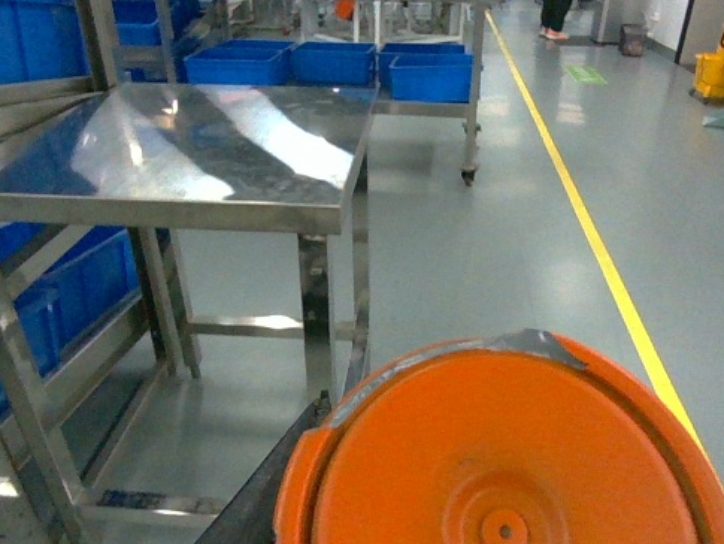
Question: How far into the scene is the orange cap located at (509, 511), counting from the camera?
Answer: Close to 65 mm.

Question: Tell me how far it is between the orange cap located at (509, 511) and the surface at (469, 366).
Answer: They're about 16 mm apart.

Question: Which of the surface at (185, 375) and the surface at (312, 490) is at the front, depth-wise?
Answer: The surface at (312, 490) sits closer.

